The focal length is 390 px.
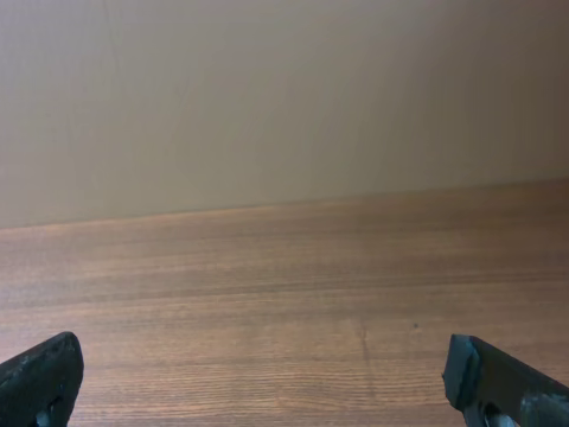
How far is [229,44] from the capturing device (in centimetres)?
52.6

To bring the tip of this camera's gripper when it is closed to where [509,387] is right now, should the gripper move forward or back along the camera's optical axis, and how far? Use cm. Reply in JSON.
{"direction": "back", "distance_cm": 1.9}

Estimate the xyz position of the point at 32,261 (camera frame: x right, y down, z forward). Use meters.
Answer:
(-0.356, 0.068, 0.526)

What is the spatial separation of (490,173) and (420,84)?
0.192m

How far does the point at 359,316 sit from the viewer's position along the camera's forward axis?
376 mm

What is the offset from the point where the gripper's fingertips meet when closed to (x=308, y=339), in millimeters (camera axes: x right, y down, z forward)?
(26, 81, 258)

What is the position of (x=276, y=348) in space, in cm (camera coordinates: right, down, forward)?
(-0.7, 12.1, 34.7)

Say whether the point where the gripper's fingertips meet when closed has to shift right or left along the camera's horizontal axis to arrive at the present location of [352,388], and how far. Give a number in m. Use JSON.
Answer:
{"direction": "right", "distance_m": 0.057}

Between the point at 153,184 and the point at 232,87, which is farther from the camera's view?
the point at 153,184

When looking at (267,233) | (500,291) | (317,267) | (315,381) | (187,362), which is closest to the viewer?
(315,381)

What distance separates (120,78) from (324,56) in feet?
0.961

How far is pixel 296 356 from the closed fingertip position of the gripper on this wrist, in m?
0.258

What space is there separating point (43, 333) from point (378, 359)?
335mm

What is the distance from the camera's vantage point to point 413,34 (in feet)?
1.733

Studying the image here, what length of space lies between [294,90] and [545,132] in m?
0.390

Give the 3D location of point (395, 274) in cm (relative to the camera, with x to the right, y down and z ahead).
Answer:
(12.2, 6.8, 43.1)

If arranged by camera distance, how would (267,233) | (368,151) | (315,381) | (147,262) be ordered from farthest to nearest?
(368,151)
(267,233)
(147,262)
(315,381)

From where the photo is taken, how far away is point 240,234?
550 millimetres

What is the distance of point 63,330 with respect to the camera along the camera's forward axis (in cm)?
39.0

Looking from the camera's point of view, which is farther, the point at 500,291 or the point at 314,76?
the point at 314,76

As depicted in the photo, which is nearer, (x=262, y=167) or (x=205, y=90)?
(x=205, y=90)

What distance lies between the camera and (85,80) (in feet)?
1.777

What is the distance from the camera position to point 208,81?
547mm

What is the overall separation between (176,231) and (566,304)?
0.477m

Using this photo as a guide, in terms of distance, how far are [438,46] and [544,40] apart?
0.479 ft

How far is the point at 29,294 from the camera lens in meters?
0.454

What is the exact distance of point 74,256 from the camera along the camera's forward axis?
53.0 cm
